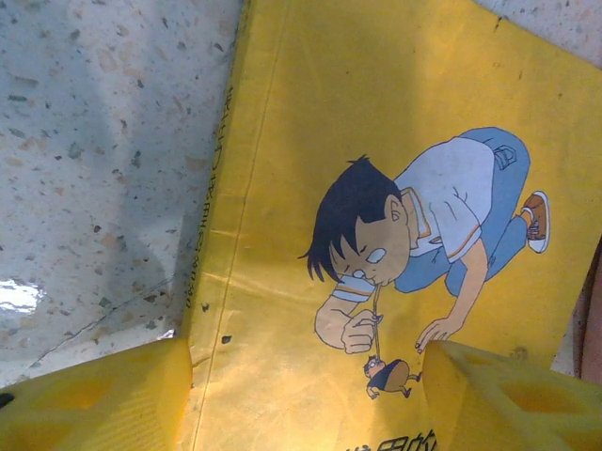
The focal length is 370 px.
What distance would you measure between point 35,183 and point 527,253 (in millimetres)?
150

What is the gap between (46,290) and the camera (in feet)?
0.30

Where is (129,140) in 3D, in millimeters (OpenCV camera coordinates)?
(-43, -21, 90)

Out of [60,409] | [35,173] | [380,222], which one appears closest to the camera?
[60,409]

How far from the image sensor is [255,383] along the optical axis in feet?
0.34

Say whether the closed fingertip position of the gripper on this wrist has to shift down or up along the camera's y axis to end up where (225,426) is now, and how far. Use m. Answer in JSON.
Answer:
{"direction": "down", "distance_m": 0.022}

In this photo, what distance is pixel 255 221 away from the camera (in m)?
0.09

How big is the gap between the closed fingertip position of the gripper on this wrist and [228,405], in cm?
2.8

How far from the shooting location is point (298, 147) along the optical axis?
0.09 meters

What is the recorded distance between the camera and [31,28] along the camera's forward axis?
0.257 feet

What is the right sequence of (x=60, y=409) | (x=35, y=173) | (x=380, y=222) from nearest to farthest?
(x=60, y=409), (x=35, y=173), (x=380, y=222)

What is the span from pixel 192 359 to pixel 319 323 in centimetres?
3.6

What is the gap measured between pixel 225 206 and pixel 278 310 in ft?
0.11

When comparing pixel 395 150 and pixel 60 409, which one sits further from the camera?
pixel 395 150

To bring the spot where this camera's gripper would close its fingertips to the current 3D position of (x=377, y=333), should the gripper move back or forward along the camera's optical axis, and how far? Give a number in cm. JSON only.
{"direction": "forward", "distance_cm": 2.1}

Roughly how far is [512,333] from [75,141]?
15.2cm

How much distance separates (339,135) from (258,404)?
79 millimetres

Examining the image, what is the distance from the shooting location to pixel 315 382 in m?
0.11

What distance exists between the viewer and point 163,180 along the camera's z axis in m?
0.10

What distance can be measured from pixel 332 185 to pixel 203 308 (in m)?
0.05

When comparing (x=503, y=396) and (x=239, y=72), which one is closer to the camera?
(x=503, y=396)

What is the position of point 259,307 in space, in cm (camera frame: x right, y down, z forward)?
(-1.1, 2.2, 9.8)

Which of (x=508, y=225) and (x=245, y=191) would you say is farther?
(x=508, y=225)

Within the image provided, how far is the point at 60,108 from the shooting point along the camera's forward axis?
8.4 centimetres

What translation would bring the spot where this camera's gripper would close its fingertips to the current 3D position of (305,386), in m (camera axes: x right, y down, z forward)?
(0.000, 0.014, 0.015)

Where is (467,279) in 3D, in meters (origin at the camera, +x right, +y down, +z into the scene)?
(0.056, 0.018, 0.122)

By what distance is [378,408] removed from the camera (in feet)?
0.40
